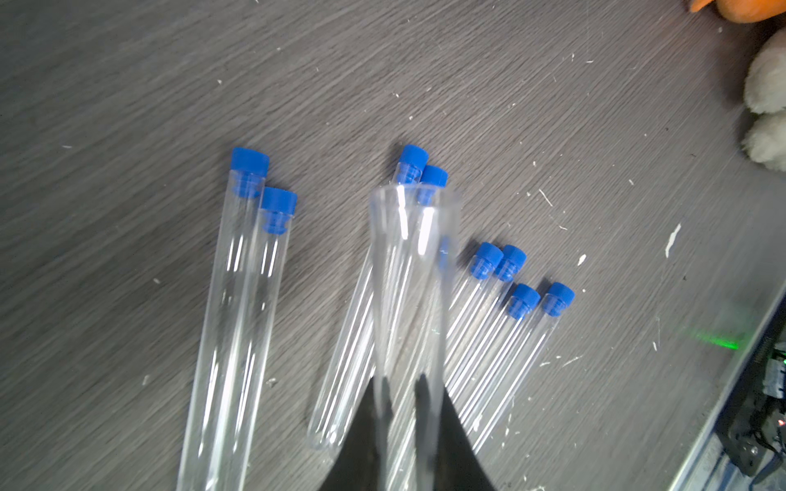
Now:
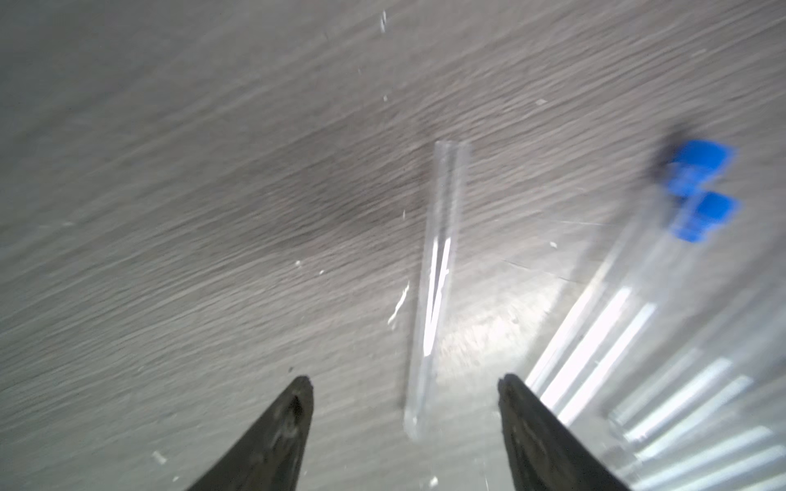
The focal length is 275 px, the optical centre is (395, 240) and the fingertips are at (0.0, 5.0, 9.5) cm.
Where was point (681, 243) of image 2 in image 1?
[266, 236]
